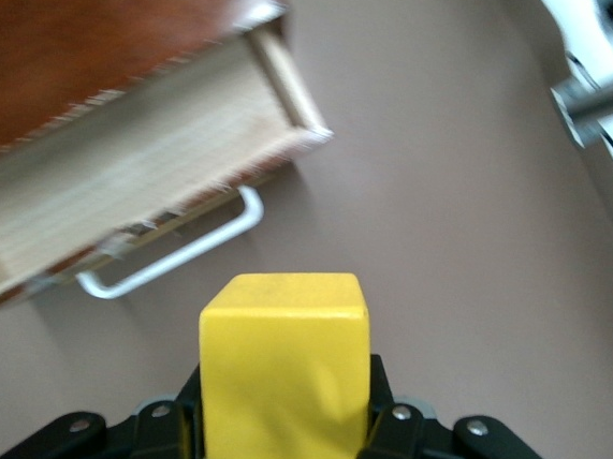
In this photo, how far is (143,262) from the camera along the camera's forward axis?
0.520 meters

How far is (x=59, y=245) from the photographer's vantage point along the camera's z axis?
1.302 ft

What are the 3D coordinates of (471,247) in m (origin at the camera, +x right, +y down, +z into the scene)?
(0.218, 0.023, 0.540)

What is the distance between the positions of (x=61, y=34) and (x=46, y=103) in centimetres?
5.2

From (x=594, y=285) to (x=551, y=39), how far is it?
34.1cm

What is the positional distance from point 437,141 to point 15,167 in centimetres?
46.5

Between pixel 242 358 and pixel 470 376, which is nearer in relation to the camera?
pixel 242 358

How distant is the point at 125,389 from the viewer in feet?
1.712

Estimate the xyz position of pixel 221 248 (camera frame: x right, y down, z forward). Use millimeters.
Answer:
(-106, 23, 525)

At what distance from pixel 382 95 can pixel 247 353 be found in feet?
1.538

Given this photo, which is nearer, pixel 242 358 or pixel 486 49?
pixel 242 358

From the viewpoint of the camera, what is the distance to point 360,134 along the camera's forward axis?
53.0cm

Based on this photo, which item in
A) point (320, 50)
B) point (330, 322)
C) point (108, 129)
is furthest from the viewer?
point (320, 50)

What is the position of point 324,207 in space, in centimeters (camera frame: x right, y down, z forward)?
(2.4, -2.8, 52.9)

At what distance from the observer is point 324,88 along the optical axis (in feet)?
1.727

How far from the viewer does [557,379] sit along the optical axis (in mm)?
550

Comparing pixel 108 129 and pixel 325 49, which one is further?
pixel 325 49

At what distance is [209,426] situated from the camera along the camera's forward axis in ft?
0.423

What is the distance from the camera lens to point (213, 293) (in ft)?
1.722

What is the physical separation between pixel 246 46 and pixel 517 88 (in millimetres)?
371

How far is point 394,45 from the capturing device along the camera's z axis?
530 mm

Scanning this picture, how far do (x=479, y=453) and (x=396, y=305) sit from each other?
0.449m

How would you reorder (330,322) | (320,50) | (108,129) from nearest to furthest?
1. (330,322)
2. (108,129)
3. (320,50)
